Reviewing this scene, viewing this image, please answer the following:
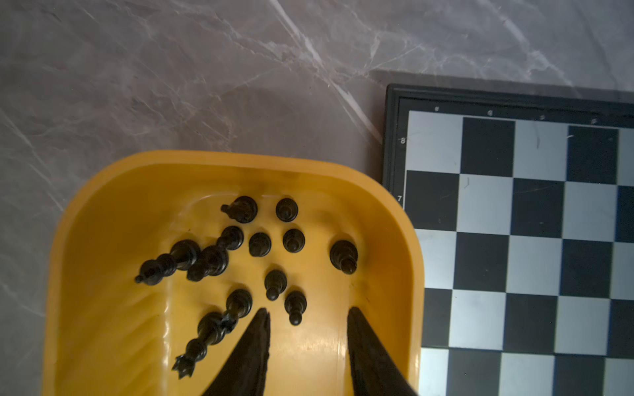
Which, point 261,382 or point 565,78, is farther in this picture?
point 565,78

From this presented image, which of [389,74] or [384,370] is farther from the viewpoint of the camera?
[389,74]

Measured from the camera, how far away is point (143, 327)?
14.4 centimetres

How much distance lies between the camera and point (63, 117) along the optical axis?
161 mm

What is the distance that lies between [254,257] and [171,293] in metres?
0.06

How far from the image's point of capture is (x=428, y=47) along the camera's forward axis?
0.17 m

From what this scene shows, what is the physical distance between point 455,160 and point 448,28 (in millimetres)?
98

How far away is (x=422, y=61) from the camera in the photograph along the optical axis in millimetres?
166

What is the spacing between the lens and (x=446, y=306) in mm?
146

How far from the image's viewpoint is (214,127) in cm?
16.3

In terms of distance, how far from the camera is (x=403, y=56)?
0.17 metres

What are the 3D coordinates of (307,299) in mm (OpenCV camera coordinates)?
(-2, 71, 161)

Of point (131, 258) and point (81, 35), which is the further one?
point (81, 35)

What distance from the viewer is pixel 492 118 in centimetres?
14.6

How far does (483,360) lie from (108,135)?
298 millimetres

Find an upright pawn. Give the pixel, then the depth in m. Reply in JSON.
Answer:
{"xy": [295, 307], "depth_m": 0.149}

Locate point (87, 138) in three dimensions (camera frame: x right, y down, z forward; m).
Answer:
(-0.162, -0.038, 0.161)

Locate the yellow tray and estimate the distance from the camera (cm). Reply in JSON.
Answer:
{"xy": [102, 212], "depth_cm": 10.5}

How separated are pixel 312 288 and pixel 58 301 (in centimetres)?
13.0
